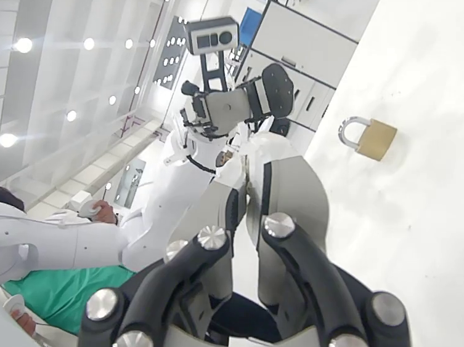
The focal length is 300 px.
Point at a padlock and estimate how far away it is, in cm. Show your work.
Position in the image: (375, 141)
Edge pixels: (358, 153), (372, 119)
Apparent size = √((372 − 358)² + (153 − 119)²) = 37 px
Actual size ≈ 4.2 cm
Depth = focal length × actual size ÷ apparent size = 300 × 4.2 ÷ 37 = 34.1 cm
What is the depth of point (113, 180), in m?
6.511
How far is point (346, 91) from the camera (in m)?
0.541
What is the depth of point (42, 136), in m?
4.547
